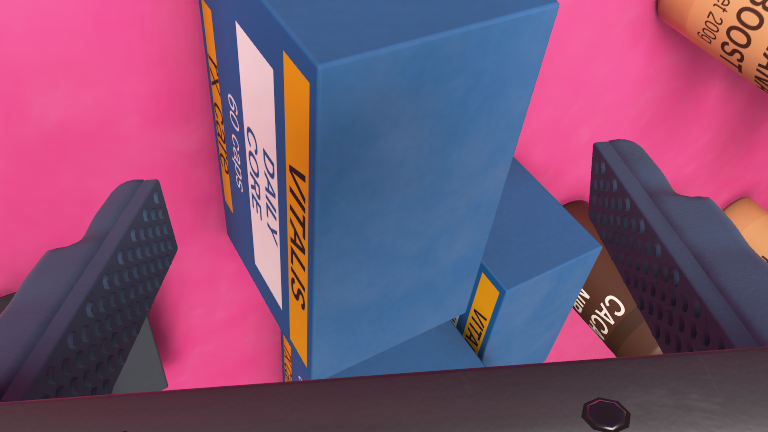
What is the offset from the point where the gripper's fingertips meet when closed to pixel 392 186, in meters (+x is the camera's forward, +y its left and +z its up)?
(0.165, -0.006, 0.010)

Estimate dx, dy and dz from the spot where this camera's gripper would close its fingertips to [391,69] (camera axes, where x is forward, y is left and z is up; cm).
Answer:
(11.0, -0.5, 5.4)

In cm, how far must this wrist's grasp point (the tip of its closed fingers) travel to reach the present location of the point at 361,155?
13.9

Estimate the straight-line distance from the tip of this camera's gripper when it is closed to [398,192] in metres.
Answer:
0.171

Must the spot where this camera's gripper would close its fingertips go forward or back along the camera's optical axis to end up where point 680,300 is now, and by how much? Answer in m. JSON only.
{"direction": "back", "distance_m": 0.053}

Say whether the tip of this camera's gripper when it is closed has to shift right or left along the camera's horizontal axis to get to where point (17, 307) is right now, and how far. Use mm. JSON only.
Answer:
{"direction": "left", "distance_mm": 62}

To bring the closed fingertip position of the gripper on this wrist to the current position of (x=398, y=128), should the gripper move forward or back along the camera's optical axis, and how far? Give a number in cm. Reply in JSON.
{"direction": "forward", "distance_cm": 13.8}

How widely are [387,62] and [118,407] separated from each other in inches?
8.37

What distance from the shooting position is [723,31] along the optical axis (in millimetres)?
537

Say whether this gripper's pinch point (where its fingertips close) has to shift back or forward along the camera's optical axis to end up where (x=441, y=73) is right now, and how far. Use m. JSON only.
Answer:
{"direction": "forward", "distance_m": 0.128}

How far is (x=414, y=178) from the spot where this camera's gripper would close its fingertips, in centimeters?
17.1

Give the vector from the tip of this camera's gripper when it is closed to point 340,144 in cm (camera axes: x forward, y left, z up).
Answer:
(12.5, 1.7, 2.6)

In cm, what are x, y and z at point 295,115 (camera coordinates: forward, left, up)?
(29.2, 3.8, 4.3)

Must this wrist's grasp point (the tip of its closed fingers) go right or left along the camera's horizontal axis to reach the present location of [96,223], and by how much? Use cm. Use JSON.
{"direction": "left", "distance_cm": 5.8}

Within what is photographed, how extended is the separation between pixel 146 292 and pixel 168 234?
0.020 meters

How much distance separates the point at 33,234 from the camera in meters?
0.415

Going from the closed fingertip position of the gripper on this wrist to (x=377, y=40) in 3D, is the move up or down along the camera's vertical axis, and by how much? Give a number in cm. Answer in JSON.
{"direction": "up", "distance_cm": 6.4}

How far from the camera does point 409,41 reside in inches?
10.64

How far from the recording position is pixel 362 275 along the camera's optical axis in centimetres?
37.0

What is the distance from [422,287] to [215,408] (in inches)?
13.56
